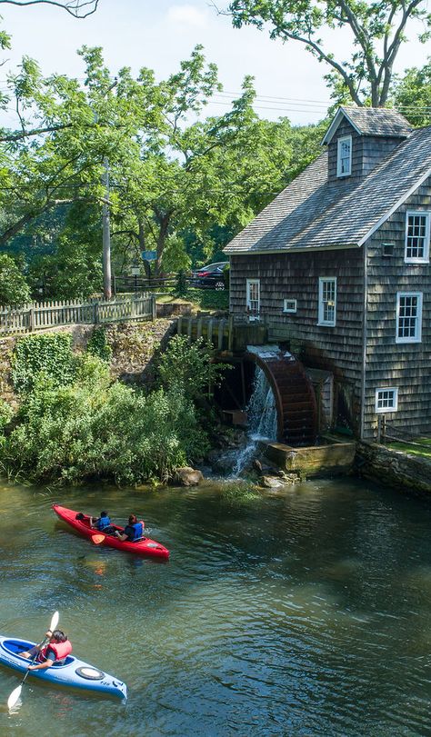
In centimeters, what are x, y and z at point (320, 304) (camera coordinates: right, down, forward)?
(365, -221, 2395)

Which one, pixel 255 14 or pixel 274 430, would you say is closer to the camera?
pixel 274 430

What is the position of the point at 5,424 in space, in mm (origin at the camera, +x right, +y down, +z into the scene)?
(-6892, 1854, 22656)

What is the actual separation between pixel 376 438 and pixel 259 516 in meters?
5.74

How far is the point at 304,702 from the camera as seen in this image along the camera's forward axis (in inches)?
432

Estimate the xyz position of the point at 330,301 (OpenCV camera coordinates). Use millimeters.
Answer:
(3936, -2303, 23578)

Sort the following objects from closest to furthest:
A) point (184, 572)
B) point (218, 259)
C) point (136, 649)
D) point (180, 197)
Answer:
point (136, 649), point (184, 572), point (180, 197), point (218, 259)

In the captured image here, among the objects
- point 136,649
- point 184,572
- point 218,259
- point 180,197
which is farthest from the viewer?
point 218,259

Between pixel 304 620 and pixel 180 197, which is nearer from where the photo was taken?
pixel 304 620

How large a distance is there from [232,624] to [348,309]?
40.0ft

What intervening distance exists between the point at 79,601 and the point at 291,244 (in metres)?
15.1

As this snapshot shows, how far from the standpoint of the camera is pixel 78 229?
113ft

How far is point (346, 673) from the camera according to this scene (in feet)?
38.5

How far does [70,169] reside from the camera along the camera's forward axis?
960 inches

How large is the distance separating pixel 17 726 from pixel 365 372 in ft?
48.7

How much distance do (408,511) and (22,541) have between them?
10388mm

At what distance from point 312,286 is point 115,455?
9.11 m

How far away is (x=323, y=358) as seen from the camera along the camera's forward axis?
23.9m

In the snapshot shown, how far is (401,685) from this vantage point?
11414 mm

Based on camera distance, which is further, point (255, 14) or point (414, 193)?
point (255, 14)

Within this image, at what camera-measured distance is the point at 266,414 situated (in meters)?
24.8

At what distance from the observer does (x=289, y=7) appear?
34.9 metres

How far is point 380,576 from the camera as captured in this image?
49.8ft
